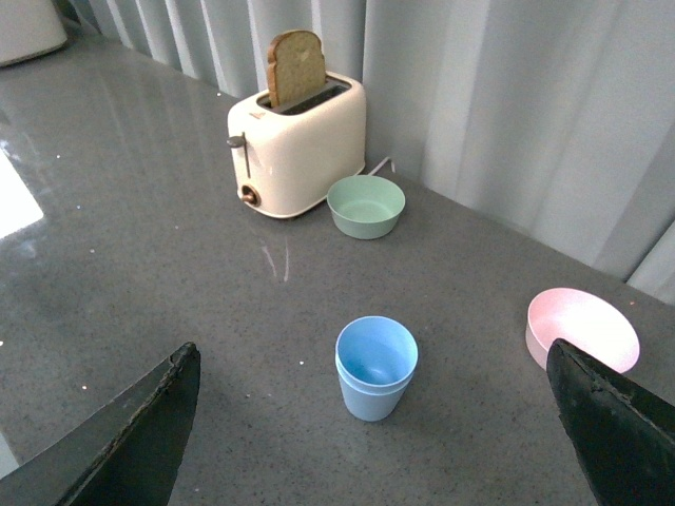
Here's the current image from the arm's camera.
When it comes to actual width, the wider of the cream toaster and the toast slice is the cream toaster.
The displacement taking the toast slice at 296,69 to the cream toaster at 293,148, expressed in the camera's left/right, up/down and forward/back, is 0 inches left, 4 inches down and 0 inches back.
the on-screen vertical direction for getting the cream toaster to the blue cup is down
